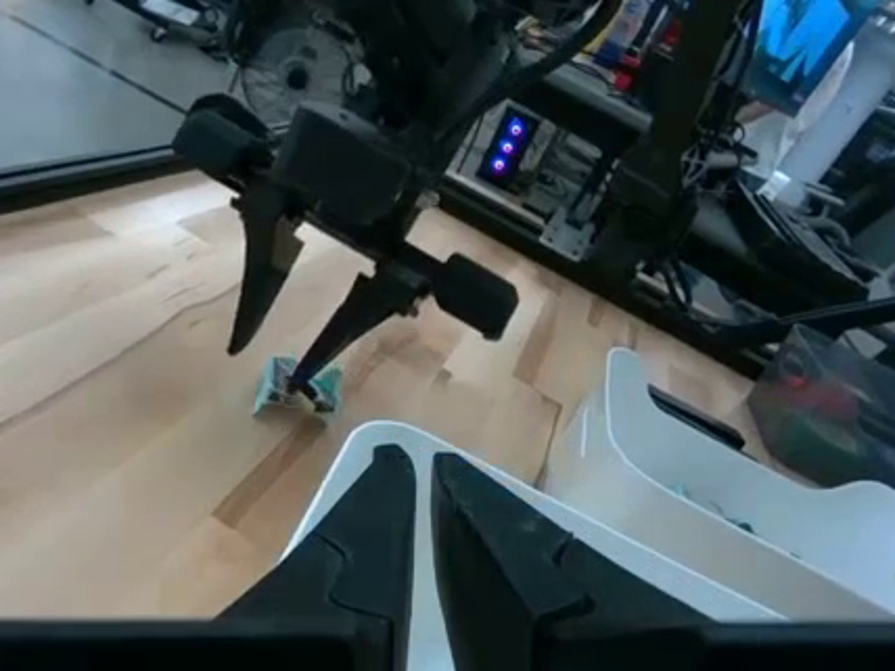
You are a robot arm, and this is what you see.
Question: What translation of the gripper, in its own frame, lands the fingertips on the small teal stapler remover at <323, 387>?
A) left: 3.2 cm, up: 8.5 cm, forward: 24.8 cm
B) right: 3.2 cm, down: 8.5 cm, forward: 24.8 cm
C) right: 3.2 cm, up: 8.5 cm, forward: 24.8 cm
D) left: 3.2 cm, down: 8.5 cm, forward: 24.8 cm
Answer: D

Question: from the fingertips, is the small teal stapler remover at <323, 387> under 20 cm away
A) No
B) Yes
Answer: A

